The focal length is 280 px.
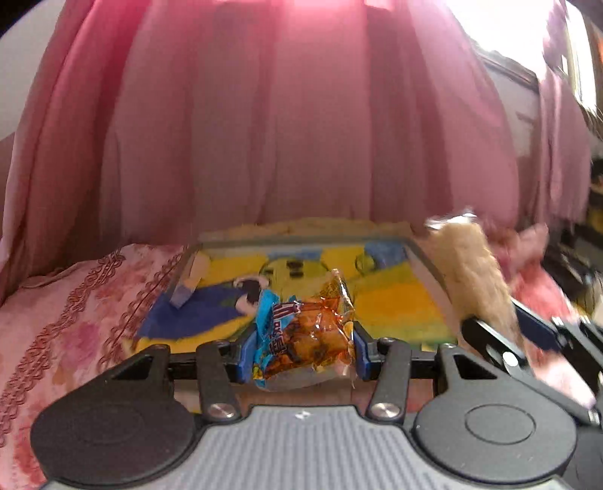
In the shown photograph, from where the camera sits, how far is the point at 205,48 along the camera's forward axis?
0.419 m

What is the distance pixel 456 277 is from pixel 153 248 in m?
0.468

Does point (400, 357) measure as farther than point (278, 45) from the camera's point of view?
No

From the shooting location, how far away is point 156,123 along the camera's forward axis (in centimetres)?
42.3

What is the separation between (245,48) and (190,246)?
1.377ft

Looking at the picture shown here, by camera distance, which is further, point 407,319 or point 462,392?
point 407,319

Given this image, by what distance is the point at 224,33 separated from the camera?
16.47 inches

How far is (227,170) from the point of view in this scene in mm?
558

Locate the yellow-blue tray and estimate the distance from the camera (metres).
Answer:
(396, 301), 0.360 metres

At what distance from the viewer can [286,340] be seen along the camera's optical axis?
12.8cm

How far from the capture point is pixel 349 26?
38.6 centimetres

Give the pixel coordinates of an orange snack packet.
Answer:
(312, 335)

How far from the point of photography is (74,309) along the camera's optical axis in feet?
1.112

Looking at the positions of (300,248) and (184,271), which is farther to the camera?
(300,248)

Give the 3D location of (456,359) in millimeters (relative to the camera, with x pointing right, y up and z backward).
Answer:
(53, -34, -82)

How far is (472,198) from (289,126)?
0.376 meters

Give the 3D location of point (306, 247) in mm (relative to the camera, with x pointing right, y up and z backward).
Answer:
(5, 22, -448)

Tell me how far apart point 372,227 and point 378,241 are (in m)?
0.157

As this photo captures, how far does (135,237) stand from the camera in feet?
1.700
